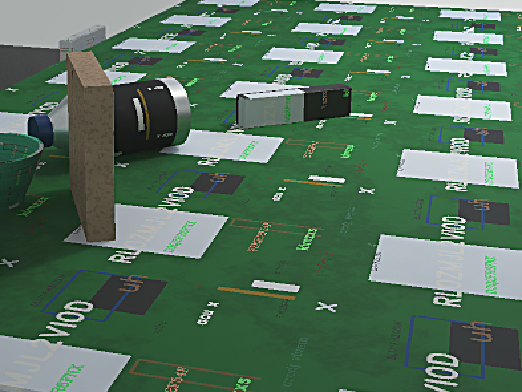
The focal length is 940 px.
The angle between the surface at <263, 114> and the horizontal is 90°.
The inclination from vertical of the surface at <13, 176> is 21°.
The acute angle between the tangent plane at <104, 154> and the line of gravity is 0°.
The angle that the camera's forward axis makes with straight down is 70°.
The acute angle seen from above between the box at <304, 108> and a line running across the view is 28°.
